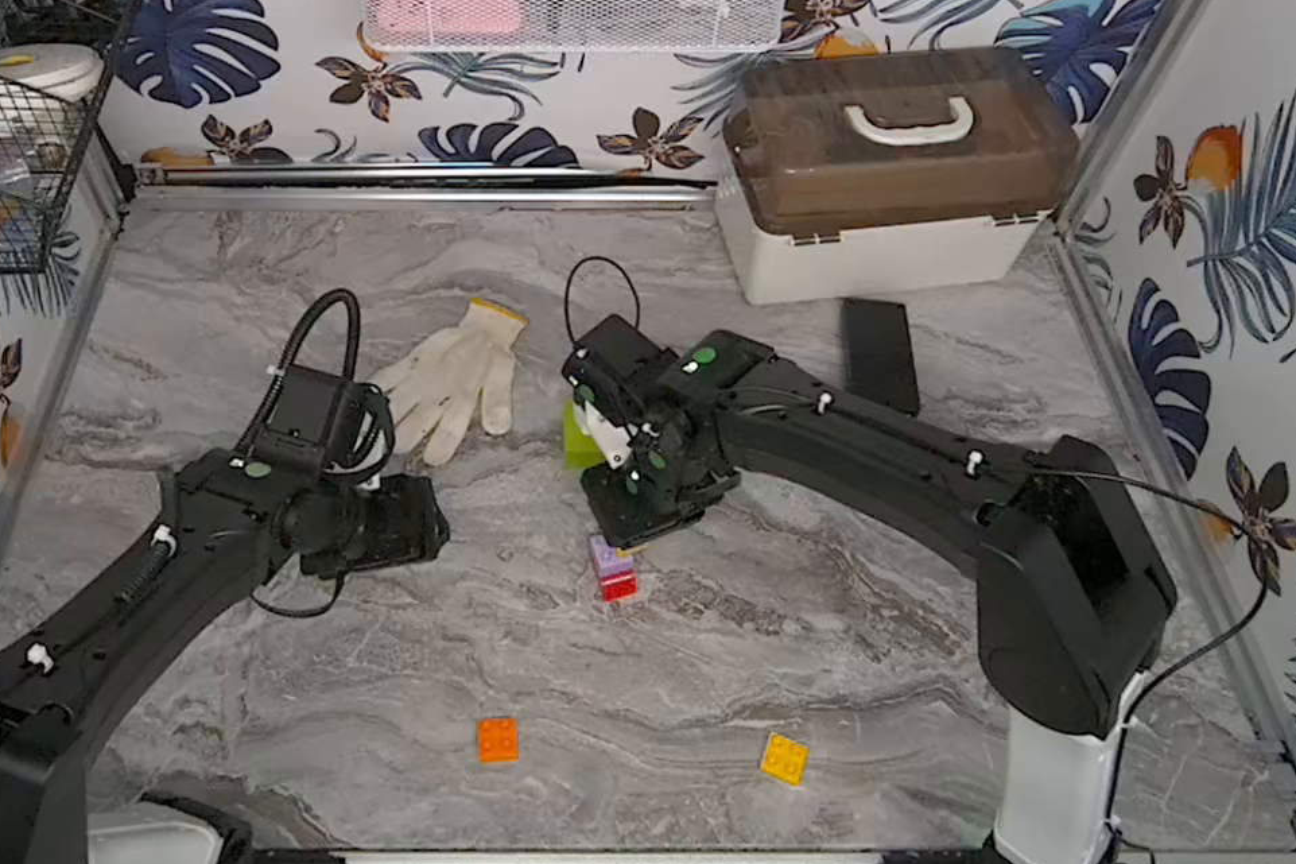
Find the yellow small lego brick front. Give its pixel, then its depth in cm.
(784, 758), 82.9 cm
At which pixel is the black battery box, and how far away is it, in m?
(881, 382), 1.051 m
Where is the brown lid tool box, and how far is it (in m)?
(896, 167), 0.997 m
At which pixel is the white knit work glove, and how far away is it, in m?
(430, 395), 1.053 m
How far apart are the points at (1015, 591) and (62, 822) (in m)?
0.446
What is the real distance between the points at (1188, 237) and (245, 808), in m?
1.064
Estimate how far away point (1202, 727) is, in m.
0.850
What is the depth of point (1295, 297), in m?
0.900
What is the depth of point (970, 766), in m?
0.834
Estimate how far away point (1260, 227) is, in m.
0.944
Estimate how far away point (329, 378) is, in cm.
69.3
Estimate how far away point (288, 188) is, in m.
1.296
